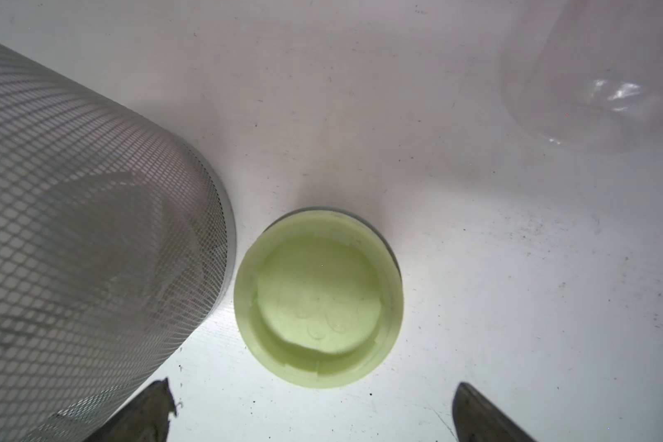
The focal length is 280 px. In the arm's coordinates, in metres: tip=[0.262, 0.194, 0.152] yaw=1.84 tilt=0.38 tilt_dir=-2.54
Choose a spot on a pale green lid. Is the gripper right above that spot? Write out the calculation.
Pale green lid: at (318, 285)
Going straight down, the gripper lands at: (322, 338)
Gap right in the picture ~ -0.002 m
Gap up in the picture ~ 0.026 m
Picture right, in the arm's axes = (cos(yaw), sin(yaw)) = (cos(1.84), sin(1.84)) = (-0.266, 0.964)
Picture up, in the arm's axes = (-sin(yaw), cos(yaw)) = (-0.964, -0.266)
Move = gap right * picture right + gap up * picture up = -0.002 * (-0.266, 0.964) + 0.026 * (-0.964, -0.266) = (-0.025, -0.009) m
Goal = tip + move = (0.262, 0.194) + (-0.025, -0.009) = (0.237, 0.185) m
Length of the move = sqrt((-0.025)**2 + (-0.009)**2) = 0.027 m
Lined up (within 0.02 m)? 0.027 >= 0.02, so no
